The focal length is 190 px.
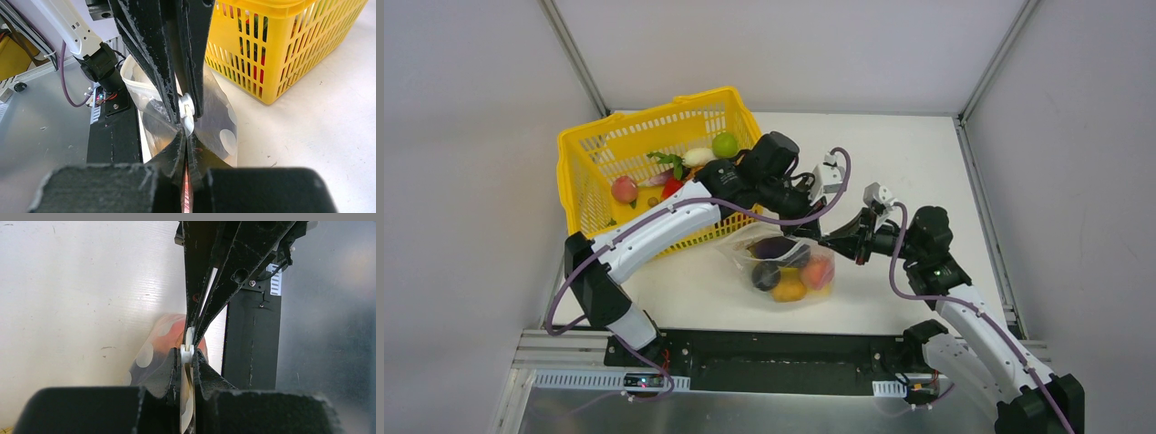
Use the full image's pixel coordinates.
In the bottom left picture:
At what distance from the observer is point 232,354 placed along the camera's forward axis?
1.377ft

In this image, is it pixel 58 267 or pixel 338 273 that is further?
pixel 338 273

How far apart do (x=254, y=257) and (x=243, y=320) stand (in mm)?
340

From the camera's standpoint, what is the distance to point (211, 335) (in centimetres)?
41.0

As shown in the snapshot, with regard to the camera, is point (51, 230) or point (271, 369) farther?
point (271, 369)

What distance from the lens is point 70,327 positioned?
34.2 cm

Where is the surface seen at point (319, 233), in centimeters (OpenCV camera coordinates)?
(33.1, -24.7, 48.9)

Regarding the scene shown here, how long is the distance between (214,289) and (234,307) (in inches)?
12.48

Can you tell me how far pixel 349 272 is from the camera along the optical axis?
50.4cm

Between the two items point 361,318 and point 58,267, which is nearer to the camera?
point 58,267

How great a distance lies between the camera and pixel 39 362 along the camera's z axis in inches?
12.91

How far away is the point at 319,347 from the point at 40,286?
614 millimetres

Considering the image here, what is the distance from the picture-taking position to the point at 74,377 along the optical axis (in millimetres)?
339

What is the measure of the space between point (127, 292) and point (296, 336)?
39.8 centimetres

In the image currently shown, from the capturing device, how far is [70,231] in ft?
1.147

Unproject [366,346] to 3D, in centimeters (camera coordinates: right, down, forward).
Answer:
(47.4, 4.5, 51.1)

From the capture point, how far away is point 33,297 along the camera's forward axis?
33.1cm
